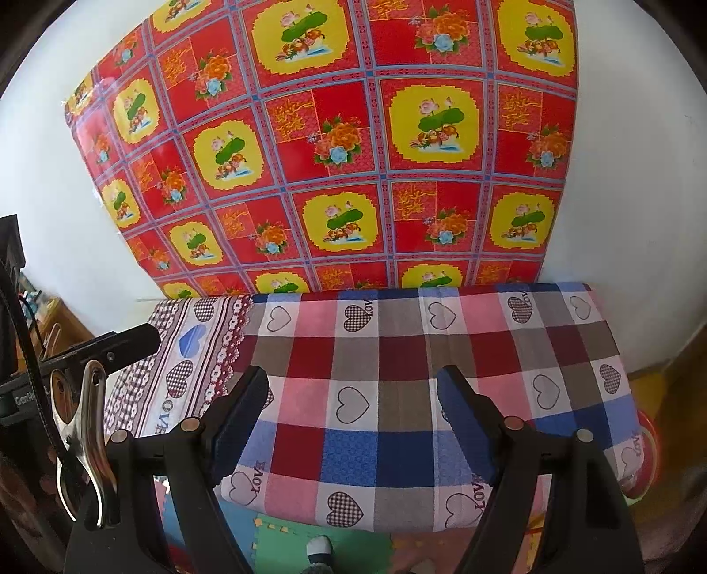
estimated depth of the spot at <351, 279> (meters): 0.517
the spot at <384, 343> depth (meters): 0.438
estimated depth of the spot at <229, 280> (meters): 0.548
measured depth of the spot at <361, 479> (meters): 0.297
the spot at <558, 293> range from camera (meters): 0.429
